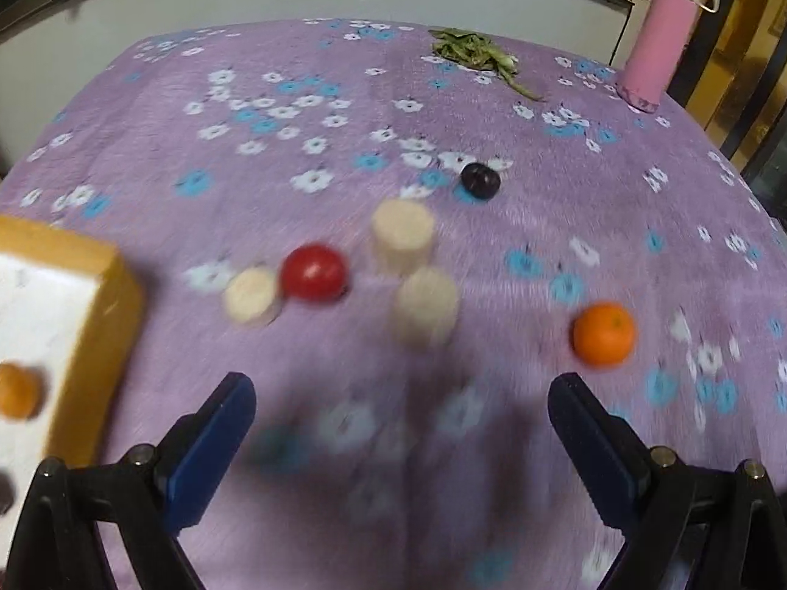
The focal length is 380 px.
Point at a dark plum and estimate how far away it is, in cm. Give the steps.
Pixel: (480, 179)
Endpoints: (462, 170), (497, 192)
Size in the image = sqrt((497 - 462)**2 + (192 - 170)**2) = 41 px
Real size ~ 2.7 cm
Distance from the camera = focal length * real size / size in the image = 380 * 2.7 / 41 = 25.0 cm
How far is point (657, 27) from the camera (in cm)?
32.0
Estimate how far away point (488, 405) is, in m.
0.160
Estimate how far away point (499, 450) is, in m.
0.148
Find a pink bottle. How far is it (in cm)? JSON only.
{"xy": [664, 39], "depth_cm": 32.4}
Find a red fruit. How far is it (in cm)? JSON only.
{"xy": [314, 272], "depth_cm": 16.6}
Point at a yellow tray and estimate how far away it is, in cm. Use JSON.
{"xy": [114, 301], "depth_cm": 13.7}
